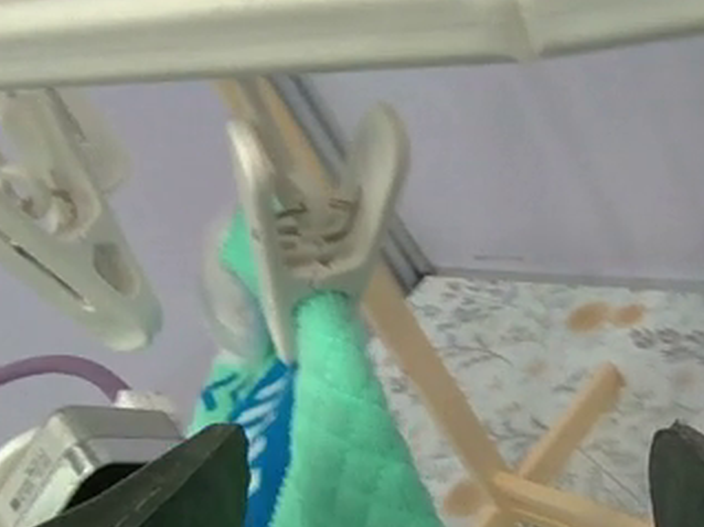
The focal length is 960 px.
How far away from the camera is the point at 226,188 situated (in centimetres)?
92.6

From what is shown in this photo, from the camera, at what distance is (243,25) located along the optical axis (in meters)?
0.116

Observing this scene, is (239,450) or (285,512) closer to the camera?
(239,450)

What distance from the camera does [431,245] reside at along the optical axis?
101.7 centimetres

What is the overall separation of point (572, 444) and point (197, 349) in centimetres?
38.2

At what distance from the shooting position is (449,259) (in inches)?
39.96

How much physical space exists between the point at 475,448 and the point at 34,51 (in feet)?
1.753

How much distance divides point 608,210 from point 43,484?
0.629 m

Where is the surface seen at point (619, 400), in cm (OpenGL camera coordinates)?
(20.5, -10.5, -70.9)

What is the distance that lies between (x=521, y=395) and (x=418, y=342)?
0.206 meters

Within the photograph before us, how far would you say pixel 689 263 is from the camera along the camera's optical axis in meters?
0.778

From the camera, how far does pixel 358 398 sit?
0.527ft

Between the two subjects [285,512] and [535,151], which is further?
[535,151]

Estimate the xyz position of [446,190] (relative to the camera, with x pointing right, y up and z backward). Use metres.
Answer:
(0.094, 0.070, -0.929)

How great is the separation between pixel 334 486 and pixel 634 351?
2.042 ft

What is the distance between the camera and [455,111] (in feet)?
2.777

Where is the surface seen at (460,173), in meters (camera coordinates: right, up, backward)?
(0.103, 0.084, -0.898)

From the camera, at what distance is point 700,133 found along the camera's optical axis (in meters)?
0.685

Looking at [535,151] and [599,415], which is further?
[535,151]

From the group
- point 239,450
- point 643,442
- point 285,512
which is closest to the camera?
point 239,450

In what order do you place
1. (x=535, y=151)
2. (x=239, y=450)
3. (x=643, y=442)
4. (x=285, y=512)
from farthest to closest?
(x=535, y=151) → (x=643, y=442) → (x=285, y=512) → (x=239, y=450)

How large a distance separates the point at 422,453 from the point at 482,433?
155mm

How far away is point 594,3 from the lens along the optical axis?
9.1cm
